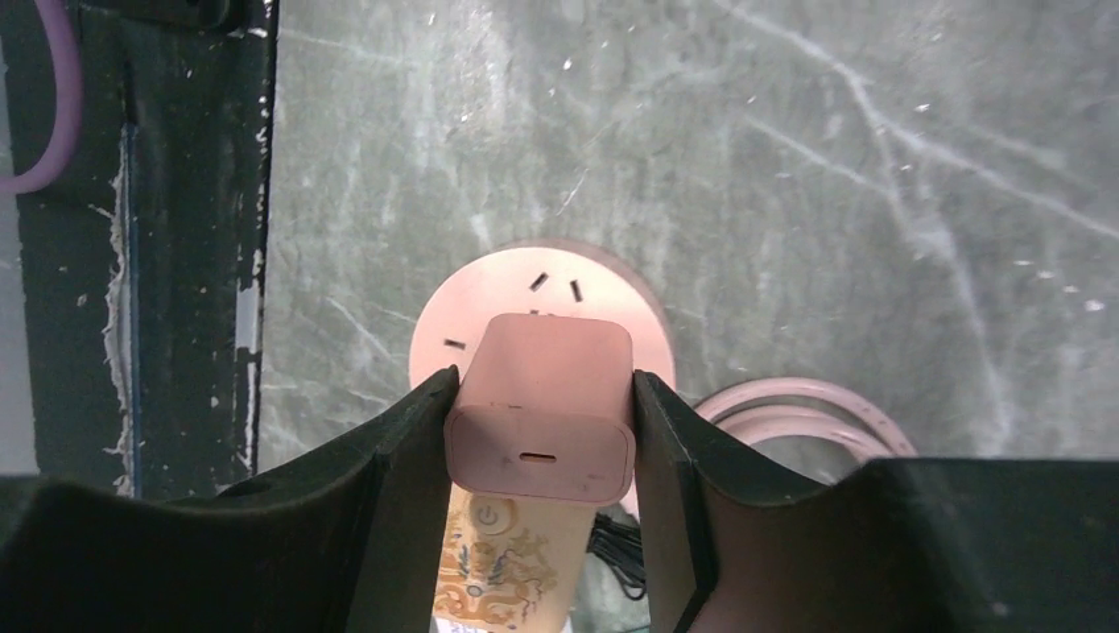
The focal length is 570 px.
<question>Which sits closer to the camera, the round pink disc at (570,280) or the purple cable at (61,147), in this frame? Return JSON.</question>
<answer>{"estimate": "round pink disc"}</answer>
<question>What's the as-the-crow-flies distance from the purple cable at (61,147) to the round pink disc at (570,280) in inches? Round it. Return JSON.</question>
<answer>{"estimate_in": 9}</answer>
